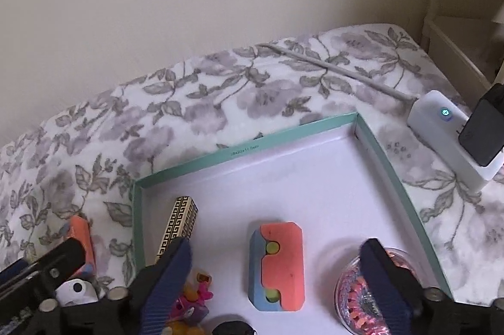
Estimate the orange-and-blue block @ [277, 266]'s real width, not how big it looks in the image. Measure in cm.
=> 4.2 centimeters.
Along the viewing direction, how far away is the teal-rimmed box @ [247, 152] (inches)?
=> 9.6 inches.
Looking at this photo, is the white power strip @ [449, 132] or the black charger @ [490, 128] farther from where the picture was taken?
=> The white power strip.
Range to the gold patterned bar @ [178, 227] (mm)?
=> 199 millimeters.
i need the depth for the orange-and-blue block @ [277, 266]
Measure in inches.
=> 7.3 inches.
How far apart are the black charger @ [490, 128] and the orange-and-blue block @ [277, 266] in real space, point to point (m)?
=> 0.205 meters.
